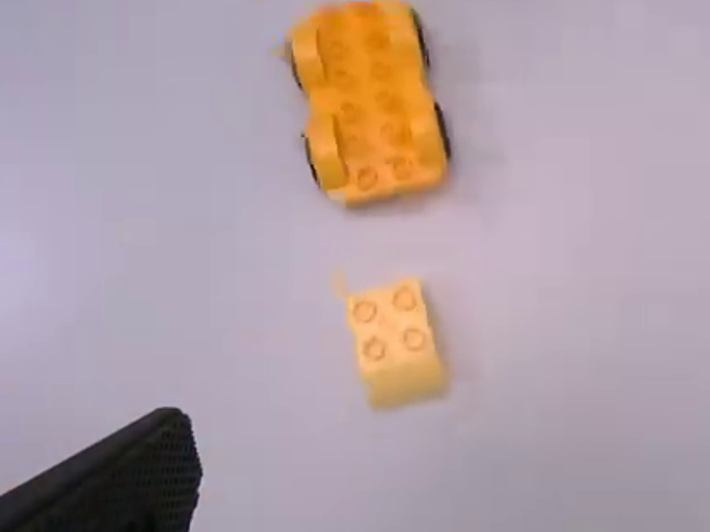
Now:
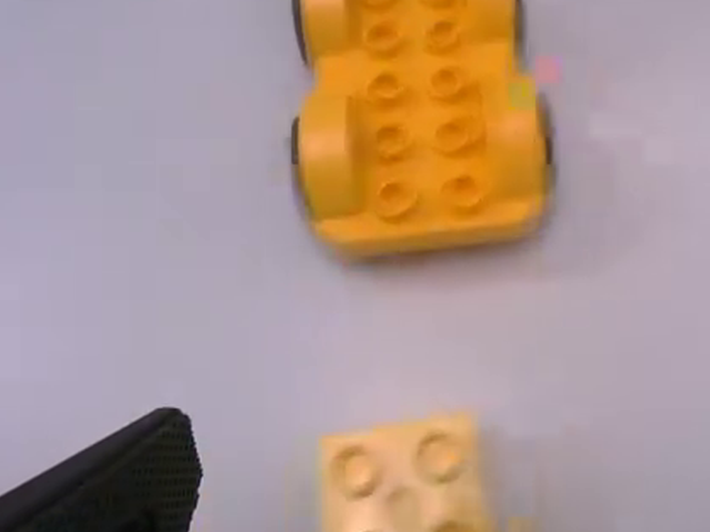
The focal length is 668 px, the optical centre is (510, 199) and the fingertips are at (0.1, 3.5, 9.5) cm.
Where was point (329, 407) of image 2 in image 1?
[347, 283]
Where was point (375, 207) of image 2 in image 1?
[355, 181]
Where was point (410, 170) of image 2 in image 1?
[370, 157]
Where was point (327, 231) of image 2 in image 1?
[332, 196]
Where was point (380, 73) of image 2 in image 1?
[344, 100]
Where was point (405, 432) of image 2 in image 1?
[387, 290]
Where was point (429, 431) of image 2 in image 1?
[399, 288]
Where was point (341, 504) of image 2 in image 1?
[358, 325]
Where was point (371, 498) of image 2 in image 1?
[373, 321]
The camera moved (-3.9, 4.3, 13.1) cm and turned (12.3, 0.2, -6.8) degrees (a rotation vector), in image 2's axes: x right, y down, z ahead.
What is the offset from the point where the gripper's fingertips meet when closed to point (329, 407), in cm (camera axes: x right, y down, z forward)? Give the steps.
Match in image 1: (347, 283)
Lens distortion: small, but there's too little parallax to triangulate reliably
Depth by eye ≈ 15.3 cm
Right of the camera = (x - centre x) · depth / focal length = (329 - 510) · 15.3 / 668 = -4.1 cm
Down from the camera = (y - centre y) · depth / focal length = (407 - 199) · 15.3 / 668 = 4.8 cm
Offset = (right, down, depth) - fingertips = (-4.1, 4.8, 15.3) - (0.1, 3.5, 9.5) = (-4.2, 1.3, 5.8) cm
If I closed now, would that point be between the fingertips? no
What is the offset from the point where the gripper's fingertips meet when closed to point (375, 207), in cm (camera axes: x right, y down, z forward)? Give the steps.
Match in image 1: (355, 181)
Lens distortion: small
Without the rotation = (355, 181) rotated by (-12.3, -0.2, 6.8) degrees = (345, 307)
Disparity in y = 307 - 207 = 100 px
Pixels from centre = 307 - 199 = 108 px
Depth = (focal length · move down - pixels from centre · move ahead) / disparity = (668 · 4.3 - 108 · 13.1) / 100 = (2872.4 - 1414.8) / 100 = 1457.6 / 100 = 14.6 cm
Right of the camera = (x - centre x) · depth / focal length = (375 - 510) · 14.6 / 668 = -3.0 cm
Down from the camera = (y - centre y) · depth / focal length = (207 - 199) · 14.6 / 668 = 0.2 cm
Offset = (right, down, depth) - fingertips = (-3.0, 0.2, 14.6) - (0.1, 3.5, 9.5) = (-3.1, -3.3, 5.1) cm
If I closed now, would that point be between the fingertips? no
